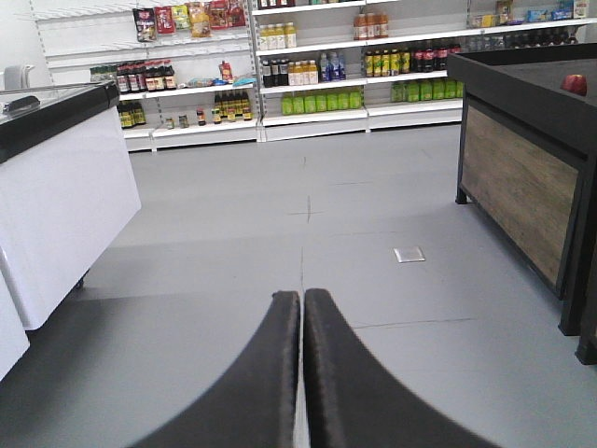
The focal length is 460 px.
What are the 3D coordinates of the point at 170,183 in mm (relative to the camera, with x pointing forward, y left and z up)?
(3212, 871, 182)

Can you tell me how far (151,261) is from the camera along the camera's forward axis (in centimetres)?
218.9

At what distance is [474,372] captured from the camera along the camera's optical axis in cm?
137.8

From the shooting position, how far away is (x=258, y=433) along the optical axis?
6.0 cm

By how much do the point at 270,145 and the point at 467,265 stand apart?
231.3cm

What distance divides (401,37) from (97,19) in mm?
2581

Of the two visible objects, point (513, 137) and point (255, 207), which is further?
point (255, 207)

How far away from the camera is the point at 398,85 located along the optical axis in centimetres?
408.9

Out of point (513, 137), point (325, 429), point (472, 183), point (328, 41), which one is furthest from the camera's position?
point (328, 41)

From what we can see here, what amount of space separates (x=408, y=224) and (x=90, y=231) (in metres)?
1.455

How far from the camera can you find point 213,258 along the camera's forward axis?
2172 mm

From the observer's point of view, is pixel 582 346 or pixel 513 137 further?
pixel 513 137

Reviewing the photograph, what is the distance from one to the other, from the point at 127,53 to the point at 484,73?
3345mm

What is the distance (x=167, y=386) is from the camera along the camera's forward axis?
1443mm

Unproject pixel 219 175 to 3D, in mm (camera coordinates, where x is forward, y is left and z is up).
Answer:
(3262, 538, 238)

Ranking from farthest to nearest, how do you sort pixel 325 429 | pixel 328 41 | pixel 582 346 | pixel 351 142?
pixel 328 41 → pixel 351 142 → pixel 582 346 → pixel 325 429

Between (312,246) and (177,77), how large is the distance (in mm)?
2693

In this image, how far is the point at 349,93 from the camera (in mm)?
4037

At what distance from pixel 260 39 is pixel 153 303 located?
2649 millimetres

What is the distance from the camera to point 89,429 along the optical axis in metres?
1.322

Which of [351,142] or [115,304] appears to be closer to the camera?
[115,304]

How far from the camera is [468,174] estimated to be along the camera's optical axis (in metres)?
2.278

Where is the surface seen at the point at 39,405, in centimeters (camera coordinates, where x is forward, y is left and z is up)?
(142.3, 78.1, -59.8)
